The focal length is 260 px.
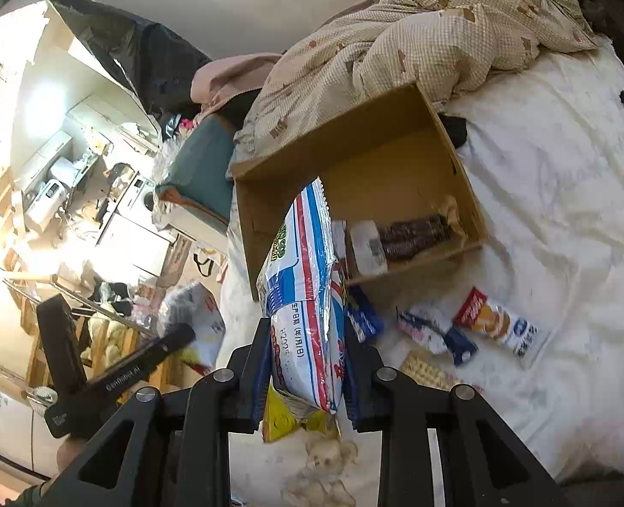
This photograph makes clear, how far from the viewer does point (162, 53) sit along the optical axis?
0.769 metres

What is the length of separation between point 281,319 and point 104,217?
3137 millimetres

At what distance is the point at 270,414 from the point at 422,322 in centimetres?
18.6

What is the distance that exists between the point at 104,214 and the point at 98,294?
95.9 cm

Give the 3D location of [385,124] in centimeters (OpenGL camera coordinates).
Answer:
(9.3, 16.4, -29.6)

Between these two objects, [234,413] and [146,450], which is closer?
[146,450]

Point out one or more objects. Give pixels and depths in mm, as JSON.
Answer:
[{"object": "blue-and-red striped bag", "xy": [307, 282], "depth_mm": 97}]

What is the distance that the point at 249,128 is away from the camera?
838 mm

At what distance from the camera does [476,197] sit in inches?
11.22

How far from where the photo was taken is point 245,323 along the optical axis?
45.4 centimetres

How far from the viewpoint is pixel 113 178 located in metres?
2.350

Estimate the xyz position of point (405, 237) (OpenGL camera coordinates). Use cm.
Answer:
(11.8, 2.1, -31.7)

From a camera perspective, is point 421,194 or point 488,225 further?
point 421,194

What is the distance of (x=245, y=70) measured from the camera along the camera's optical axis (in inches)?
35.84

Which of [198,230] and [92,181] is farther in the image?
[92,181]

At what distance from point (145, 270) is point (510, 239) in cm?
289.1

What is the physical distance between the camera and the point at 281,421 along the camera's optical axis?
22.9cm

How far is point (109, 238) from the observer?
2.132 metres
